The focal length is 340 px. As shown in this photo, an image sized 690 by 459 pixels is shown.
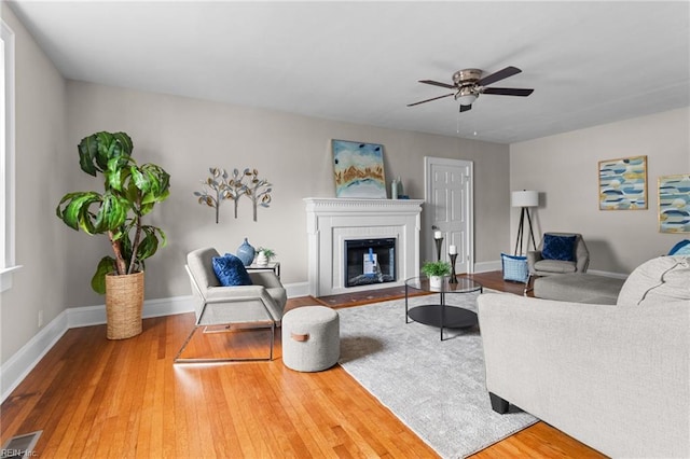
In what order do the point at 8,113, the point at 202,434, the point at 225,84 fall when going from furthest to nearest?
the point at 225,84
the point at 8,113
the point at 202,434

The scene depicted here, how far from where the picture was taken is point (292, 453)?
1.63 metres

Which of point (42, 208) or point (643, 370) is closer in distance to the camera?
point (643, 370)

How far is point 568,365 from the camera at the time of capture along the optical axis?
4.92 ft

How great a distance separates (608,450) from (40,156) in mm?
4217

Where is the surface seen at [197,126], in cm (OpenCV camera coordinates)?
(-178, -124, 407)

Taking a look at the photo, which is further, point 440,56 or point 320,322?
point 440,56

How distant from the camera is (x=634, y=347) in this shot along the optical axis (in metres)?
1.29

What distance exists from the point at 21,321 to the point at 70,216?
864 mm

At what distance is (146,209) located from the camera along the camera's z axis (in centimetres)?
330

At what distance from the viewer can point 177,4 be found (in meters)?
2.28

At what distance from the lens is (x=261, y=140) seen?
445 centimetres

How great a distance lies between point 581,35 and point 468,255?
13.7 ft

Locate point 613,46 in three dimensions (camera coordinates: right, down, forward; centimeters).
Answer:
(227, -154, 285)

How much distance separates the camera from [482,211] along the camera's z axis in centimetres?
647

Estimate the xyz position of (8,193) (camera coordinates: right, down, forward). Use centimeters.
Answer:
(-229, -25, 229)

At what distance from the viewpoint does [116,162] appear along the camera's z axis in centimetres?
299

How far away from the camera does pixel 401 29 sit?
102 inches

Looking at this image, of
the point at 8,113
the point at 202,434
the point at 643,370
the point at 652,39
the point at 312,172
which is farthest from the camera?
the point at 312,172

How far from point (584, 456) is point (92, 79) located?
16.2 ft

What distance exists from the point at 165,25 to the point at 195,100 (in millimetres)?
1612

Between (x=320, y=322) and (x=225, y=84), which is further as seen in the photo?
(x=225, y=84)

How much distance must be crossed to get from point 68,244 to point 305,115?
10.4 feet
